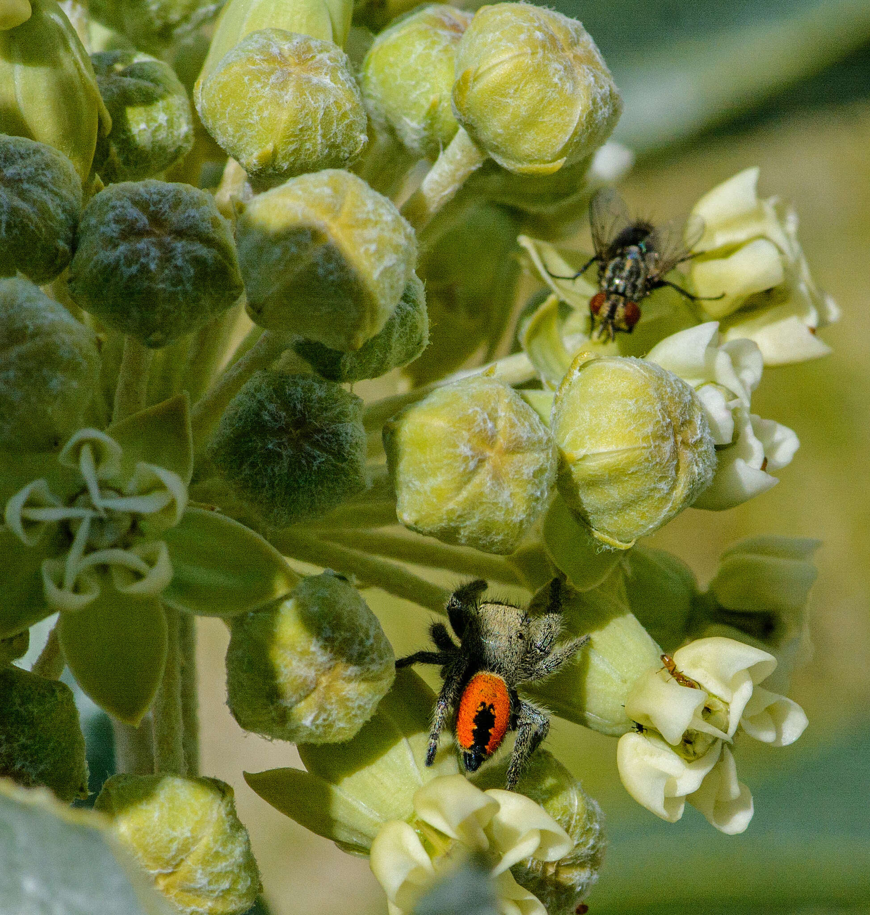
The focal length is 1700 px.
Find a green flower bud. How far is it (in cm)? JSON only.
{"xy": [629, 447], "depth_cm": 8.9}
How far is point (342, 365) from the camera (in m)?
0.09
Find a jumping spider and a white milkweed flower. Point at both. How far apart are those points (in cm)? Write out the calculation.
Jumping spider: pixel (495, 672), depth ≈ 9.5 cm
White milkweed flower: pixel (703, 731), depth ≈ 9.5 cm
Gap across the image ≈ 1.2 cm
Depth gap = 9.5 - 9.5 = 0.0 cm
Straight-line distance = sqrt(gap across the image^2 + depth gap^2) = sqrt(1.2^2 + 0.0^2) = 1.2 cm
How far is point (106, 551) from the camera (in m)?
0.08
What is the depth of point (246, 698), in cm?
8.7
